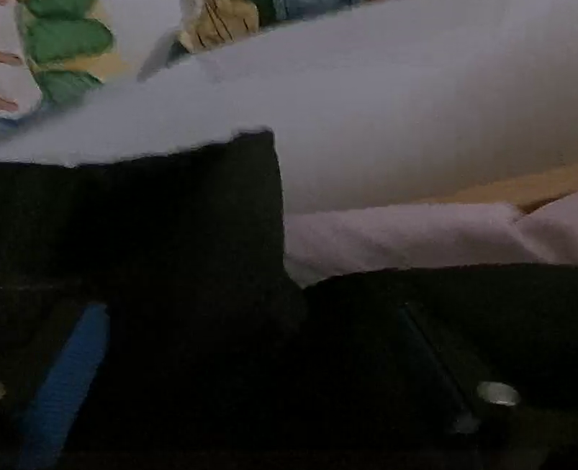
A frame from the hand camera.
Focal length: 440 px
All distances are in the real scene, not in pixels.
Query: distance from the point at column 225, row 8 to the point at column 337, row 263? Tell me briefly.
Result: Roughly 14.0 cm in a straight line.
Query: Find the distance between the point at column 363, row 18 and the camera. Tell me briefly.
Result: Approximately 20.5 cm.
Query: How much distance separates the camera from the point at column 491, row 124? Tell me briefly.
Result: Close to 23.3 cm.
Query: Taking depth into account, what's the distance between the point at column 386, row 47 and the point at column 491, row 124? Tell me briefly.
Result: Around 7.8 cm.
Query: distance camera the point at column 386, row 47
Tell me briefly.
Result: About 21.3 cm.
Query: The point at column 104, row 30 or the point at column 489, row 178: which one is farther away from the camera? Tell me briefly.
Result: It's the point at column 489, row 178.
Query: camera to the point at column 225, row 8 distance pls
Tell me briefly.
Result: About 20.6 cm.
